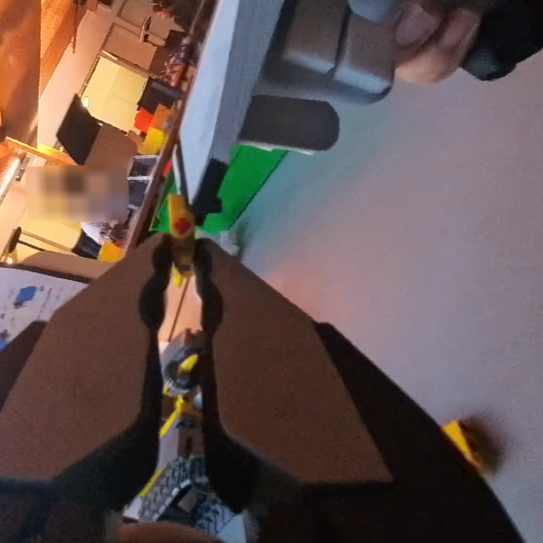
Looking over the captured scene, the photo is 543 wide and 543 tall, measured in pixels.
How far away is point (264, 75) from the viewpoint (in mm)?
129

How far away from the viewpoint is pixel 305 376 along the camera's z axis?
0.084 m

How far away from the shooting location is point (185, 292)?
0.726 metres

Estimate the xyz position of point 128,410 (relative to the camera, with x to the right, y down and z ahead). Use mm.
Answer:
(-25, 24, 70)

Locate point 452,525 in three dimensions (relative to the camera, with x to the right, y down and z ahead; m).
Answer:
(0.023, 0.035, 0.065)

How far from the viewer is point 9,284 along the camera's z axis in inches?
21.82

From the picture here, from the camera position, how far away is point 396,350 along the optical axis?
24.1 centimetres

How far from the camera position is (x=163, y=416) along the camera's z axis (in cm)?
34.0

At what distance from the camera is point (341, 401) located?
80 millimetres

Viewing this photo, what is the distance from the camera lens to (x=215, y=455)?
0.074m

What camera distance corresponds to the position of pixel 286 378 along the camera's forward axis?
0.272ft
